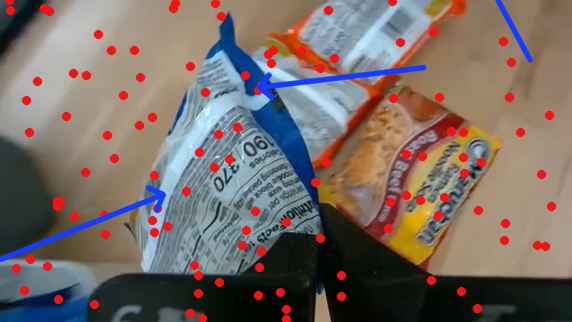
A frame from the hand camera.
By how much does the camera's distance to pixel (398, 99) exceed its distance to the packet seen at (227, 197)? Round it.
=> 16 cm.
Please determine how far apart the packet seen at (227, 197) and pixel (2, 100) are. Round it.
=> 38 cm.
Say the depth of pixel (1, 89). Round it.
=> 32 cm.
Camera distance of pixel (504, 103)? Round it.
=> 29 cm.
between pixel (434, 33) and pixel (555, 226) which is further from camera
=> Pixel (434, 33).
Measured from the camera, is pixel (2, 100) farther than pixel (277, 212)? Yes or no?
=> Yes.
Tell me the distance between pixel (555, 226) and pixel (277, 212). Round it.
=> 30 cm.
